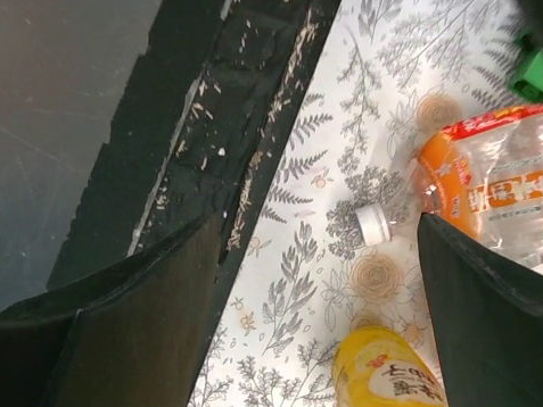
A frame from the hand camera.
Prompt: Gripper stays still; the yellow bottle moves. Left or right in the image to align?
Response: left

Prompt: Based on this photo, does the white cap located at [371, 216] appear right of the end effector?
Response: yep

